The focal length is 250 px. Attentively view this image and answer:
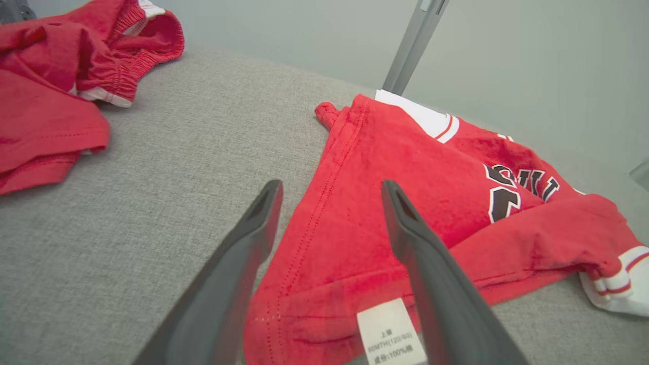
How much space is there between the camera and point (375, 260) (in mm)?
157

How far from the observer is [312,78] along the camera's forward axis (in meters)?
0.34

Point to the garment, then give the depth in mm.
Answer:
[405,173], 207 mm

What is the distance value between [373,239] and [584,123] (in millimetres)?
992

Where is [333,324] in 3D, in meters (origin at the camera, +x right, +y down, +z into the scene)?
(0.005, 0.076, 0.126)

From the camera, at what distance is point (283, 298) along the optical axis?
12.9 centimetres

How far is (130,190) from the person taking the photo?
0.15 metres

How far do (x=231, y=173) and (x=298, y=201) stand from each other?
0.178 feet

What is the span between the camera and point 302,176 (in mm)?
199

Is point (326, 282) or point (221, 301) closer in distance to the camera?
point (221, 301)

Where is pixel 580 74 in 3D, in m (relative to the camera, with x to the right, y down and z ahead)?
(0.690, -0.274, 0.629)

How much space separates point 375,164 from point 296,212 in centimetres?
8.1

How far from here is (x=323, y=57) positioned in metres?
0.62

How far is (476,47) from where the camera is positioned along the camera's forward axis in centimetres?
59.8

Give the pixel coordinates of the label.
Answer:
(388, 332)

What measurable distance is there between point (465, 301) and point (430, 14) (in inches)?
25.98

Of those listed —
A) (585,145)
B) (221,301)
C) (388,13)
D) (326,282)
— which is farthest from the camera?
(585,145)

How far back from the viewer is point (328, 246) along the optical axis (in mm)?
158

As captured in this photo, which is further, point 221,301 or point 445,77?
point 445,77
